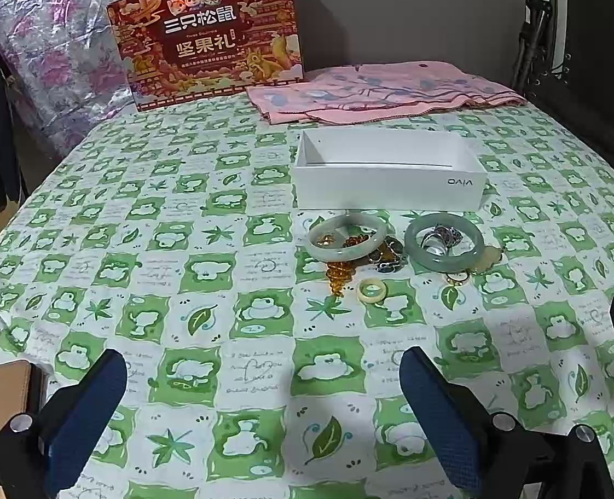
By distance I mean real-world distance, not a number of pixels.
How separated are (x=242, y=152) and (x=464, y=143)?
0.27 m

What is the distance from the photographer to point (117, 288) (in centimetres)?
25.7

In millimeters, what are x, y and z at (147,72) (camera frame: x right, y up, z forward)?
(-343, 401, 614)

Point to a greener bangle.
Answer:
(444, 243)

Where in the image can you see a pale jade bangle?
[347, 237]

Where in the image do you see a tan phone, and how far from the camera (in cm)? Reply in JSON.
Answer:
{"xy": [0, 404], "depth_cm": 14.8}

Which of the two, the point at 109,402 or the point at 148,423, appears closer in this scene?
the point at 109,402

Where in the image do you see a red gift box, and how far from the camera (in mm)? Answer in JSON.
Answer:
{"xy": [207, 38], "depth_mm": 574}

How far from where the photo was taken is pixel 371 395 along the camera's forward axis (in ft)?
0.60

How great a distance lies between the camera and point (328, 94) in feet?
1.81

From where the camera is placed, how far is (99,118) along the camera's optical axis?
0.77 m

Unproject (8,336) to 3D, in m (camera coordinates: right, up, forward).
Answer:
(-0.270, -0.080, 0.210)

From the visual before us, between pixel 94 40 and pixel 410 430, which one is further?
pixel 94 40

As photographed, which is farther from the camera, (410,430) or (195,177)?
(195,177)

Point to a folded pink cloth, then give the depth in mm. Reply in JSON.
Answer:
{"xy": [378, 95], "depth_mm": 544}

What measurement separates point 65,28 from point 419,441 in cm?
106.7

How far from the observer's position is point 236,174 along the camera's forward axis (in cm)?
38.0

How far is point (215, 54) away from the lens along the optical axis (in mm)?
602

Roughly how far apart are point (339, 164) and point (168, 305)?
0.25m

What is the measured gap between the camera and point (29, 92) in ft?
2.19

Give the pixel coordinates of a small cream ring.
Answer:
(372,289)

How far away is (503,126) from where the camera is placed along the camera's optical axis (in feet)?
1.54

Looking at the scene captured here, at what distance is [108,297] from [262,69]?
57.6cm
